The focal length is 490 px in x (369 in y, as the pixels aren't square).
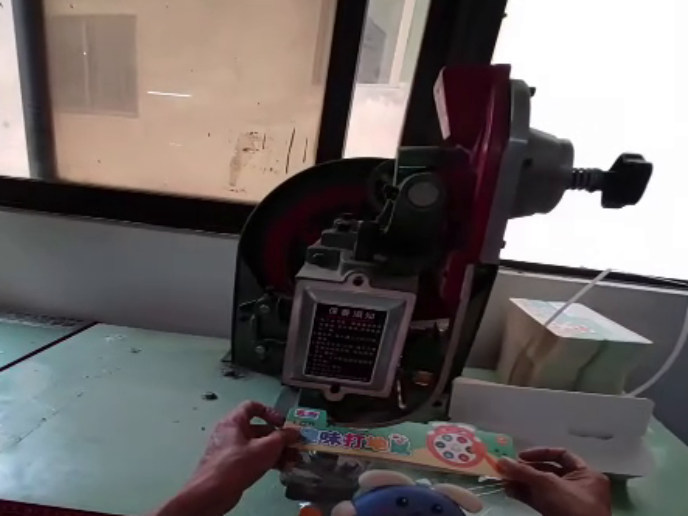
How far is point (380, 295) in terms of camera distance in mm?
386

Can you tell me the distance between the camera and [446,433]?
0.485 meters

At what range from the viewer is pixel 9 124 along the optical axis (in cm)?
108.9

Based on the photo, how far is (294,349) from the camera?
1.332ft

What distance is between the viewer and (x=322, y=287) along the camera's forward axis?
0.389m

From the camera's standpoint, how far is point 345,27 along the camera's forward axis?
36.75 inches

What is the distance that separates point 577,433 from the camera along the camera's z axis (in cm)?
58.0

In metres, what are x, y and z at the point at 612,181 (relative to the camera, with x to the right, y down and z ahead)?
(0.230, -0.084, 0.434)

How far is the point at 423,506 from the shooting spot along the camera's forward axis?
400mm

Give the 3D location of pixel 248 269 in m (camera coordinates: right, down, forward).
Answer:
(-0.146, 0.026, 0.755)

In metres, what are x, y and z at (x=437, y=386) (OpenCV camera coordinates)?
(0.088, 0.160, 0.437)

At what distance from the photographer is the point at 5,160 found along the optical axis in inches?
44.26
